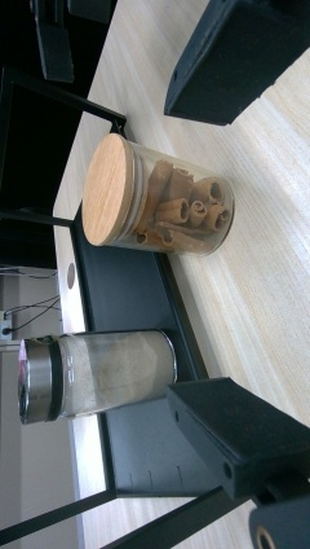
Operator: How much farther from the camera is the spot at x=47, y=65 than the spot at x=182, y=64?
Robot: 24.7 centimetres
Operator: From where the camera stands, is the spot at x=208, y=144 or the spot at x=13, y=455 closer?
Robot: The spot at x=208, y=144
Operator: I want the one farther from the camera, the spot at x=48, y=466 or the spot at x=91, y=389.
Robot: The spot at x=48, y=466
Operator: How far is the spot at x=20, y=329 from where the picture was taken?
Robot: 200.1 centimetres
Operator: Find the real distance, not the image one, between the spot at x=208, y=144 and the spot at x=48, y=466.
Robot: 208.8 centimetres
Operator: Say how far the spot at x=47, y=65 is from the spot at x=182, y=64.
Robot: 33.5 centimetres
